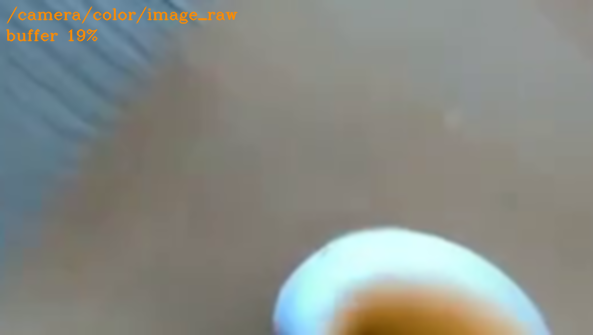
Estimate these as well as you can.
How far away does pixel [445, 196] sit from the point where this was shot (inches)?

approximately 5.0 in

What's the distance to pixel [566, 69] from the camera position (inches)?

approximately 5.1 in

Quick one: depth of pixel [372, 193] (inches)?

approximately 4.9 in

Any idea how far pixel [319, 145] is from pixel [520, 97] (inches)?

approximately 1.4 in

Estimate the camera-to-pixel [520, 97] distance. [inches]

approximately 5.1 in

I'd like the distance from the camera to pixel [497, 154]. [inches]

approximately 5.1 in

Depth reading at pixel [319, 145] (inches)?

approximately 4.8 in

